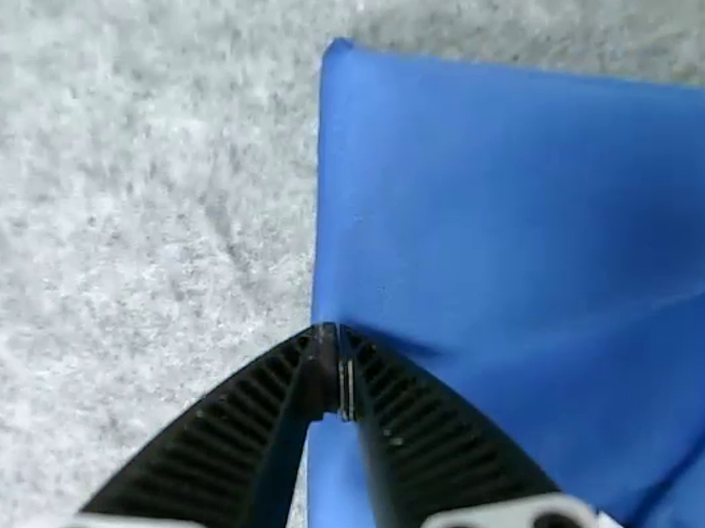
### Looking at this photo, what's the depth of the spot at pixel (x=286, y=421)? Tell me briefly.
The depth of the spot at pixel (x=286, y=421) is 10.0 centimetres.

### Compute the depth of the spot at pixel (x=295, y=385) in camera coordinates. Use a full sentence.
The z-distance from the camera to the spot at pixel (x=295, y=385) is 10.6 centimetres.

### Camera distance of the spot at pixel (x=240, y=427)? Use a full sentence.
The spot at pixel (x=240, y=427) appears at a camera distance of 9.7 centimetres.

### In terms of distance to the camera, which is greater: the spot at pixel (x=110, y=80) or the spot at pixel (x=205, y=293)? Use a full sentence.
Of the spot at pixel (x=110, y=80) and the spot at pixel (x=205, y=293), the one farther from the camera is the spot at pixel (x=205, y=293).

